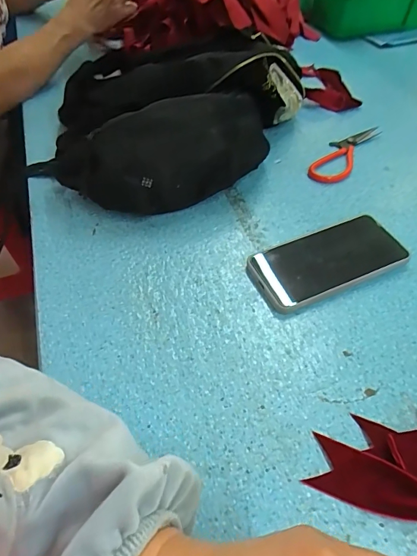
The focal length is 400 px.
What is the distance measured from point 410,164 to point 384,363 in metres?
0.31

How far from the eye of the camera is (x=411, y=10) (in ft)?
2.53

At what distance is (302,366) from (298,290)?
7.6 centimetres

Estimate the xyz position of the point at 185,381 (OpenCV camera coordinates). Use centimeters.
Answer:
(-2.0, 9.0, 34.4)

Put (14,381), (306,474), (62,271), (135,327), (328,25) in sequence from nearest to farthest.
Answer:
1. (14,381)
2. (306,474)
3. (135,327)
4. (62,271)
5. (328,25)

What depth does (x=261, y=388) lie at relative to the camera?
0.34 meters

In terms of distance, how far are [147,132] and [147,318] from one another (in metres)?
0.21

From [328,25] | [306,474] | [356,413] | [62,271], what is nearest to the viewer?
[306,474]

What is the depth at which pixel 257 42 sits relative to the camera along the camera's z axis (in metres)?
0.55

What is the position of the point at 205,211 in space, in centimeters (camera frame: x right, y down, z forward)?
(-0.3, -8.1, 48.2)

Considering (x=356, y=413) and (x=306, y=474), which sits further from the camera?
(x=356, y=413)

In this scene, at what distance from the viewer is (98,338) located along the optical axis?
37.1 cm

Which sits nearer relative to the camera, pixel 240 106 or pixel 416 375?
pixel 416 375

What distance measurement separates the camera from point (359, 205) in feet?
1.58

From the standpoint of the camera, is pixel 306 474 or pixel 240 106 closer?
pixel 306 474

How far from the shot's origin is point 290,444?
0.31 meters

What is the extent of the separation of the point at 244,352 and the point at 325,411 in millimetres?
84

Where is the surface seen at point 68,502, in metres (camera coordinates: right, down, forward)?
(-0.065, 0.104, 0.183)

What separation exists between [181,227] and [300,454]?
27.1 centimetres

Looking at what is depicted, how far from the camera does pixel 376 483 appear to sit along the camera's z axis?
288mm

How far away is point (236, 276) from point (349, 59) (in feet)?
1.87

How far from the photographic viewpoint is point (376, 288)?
0.41 m

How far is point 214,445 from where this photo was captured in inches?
12.25
